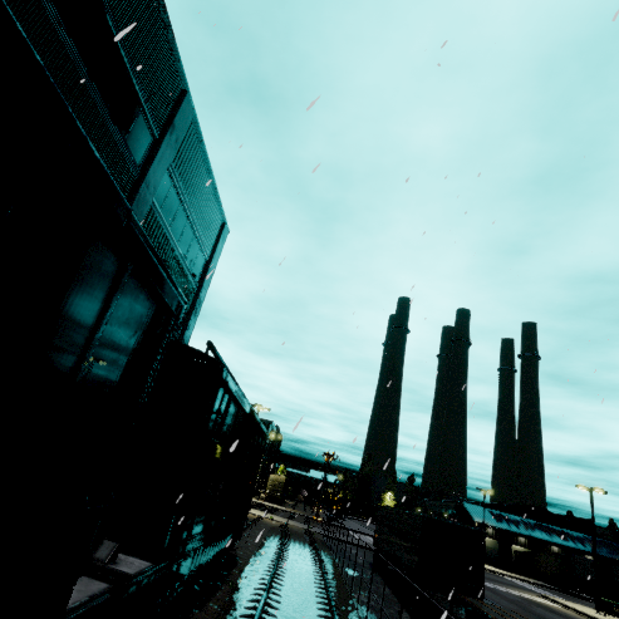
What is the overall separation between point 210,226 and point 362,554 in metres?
30.3

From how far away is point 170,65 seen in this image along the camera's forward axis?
12.9 m

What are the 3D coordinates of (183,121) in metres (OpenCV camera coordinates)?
(-4.68, -6.96, 14.28)

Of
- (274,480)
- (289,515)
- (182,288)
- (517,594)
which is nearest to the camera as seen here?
(182,288)

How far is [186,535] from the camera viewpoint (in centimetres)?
726

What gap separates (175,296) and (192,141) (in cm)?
1334

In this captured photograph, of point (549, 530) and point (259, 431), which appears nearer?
point (259, 431)

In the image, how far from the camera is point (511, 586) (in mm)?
42313

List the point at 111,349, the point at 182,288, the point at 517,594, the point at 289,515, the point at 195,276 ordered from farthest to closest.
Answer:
the point at 289,515 > the point at 517,594 > the point at 195,276 > the point at 182,288 > the point at 111,349

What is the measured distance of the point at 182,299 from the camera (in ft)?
16.3

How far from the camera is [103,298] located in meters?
3.37

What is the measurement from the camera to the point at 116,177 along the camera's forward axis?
11303 mm

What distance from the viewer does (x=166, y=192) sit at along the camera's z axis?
14776 mm

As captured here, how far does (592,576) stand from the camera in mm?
53650

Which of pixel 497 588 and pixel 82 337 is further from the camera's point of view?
pixel 497 588

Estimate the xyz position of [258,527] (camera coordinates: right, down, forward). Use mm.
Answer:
(-3740, 15129, 28108)

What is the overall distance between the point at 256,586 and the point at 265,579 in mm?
1198

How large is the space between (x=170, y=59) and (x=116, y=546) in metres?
13.9

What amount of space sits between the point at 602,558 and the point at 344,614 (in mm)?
77067

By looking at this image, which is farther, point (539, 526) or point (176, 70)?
point (539, 526)

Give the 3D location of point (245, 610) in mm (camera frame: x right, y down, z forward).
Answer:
(-1728, 7822, 10543)

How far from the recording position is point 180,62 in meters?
13.1

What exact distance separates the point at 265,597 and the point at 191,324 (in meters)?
11.8
